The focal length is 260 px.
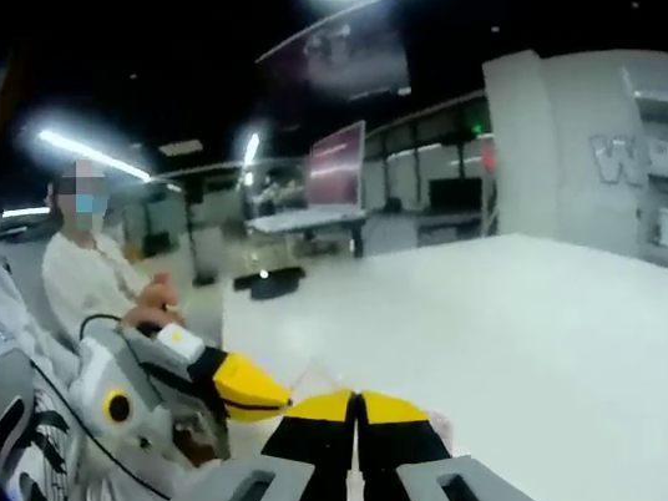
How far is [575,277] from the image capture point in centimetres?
41.2

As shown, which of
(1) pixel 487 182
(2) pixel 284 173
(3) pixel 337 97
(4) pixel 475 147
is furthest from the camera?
(2) pixel 284 173

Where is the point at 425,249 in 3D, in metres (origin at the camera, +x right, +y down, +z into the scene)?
(0.285, -0.004, 0.788)

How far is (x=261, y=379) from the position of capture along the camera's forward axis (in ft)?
0.39

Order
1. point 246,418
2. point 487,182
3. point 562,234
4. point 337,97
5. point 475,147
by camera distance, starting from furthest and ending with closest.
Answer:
point 475,147 > point 487,182 > point 562,234 > point 337,97 > point 246,418

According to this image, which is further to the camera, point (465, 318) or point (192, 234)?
point (192, 234)

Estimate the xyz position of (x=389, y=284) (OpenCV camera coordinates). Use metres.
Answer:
(0.107, 0.066, 0.499)

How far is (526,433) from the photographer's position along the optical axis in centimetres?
12.3

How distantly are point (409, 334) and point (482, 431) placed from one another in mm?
170

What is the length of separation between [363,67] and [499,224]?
248.5 centimetres

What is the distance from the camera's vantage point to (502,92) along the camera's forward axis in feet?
6.52

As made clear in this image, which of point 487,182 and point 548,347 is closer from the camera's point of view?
point 548,347

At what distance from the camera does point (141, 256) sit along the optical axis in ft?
10.62

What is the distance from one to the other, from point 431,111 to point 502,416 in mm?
4389

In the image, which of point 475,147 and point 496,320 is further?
point 475,147

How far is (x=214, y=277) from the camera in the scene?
353.6cm

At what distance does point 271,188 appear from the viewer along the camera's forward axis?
435.4 centimetres

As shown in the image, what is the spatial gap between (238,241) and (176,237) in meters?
1.00

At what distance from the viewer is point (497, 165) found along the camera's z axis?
2284 millimetres

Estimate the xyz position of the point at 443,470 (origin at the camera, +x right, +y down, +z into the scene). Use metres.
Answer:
(0.026, 0.054, 0.044)

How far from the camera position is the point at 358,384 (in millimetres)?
226

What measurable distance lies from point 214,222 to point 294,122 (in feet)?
11.49

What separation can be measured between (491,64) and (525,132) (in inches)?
36.40
